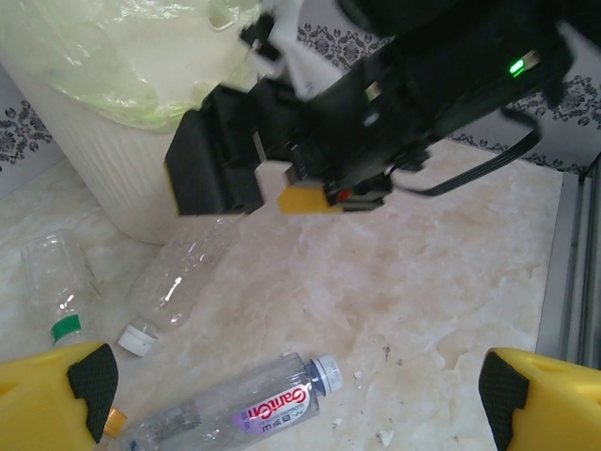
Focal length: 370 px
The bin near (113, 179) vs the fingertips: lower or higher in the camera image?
higher
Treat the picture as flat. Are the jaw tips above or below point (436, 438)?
above
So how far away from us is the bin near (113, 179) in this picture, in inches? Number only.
14.9
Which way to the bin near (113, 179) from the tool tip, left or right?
left
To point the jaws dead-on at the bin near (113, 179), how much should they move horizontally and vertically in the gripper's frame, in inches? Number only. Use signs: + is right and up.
(-7.5, -1.9)
